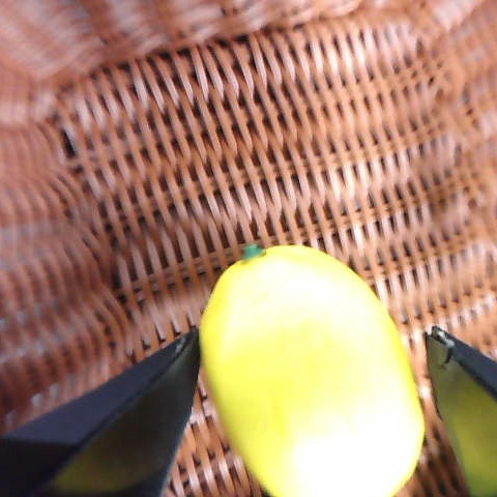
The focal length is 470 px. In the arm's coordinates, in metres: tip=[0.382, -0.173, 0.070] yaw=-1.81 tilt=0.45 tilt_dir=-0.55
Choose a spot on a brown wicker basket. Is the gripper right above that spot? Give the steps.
Brown wicker basket: pixel (339, 135)
Where the gripper would land: (299, 339)
Error right in the image ≈ 0.015 m
Error up in the image ≈ 0.076 m
Image right, in the arm's axes = (cos(yaw), sin(yaw)) = (cos(-1.81), sin(-1.81)) = (-0.237, -0.972)
Image up, in the arm's axes = (-sin(yaw), cos(yaw)) = (0.972, -0.237)
Move = error right × image right + error up × image up = 0.015 × (-0.237, -0.972) + 0.076 × (0.972, -0.237) = (0.070, -0.033) m
Goal = tip + move = (0.382, -0.173) + (0.070, -0.033) = (0.452, -0.206) m
Distance to move = √(0.070² + (-0.033)²) = 0.077 m
Lined up (within 0.02 m)? 0.077 ≥ 0.02, so no
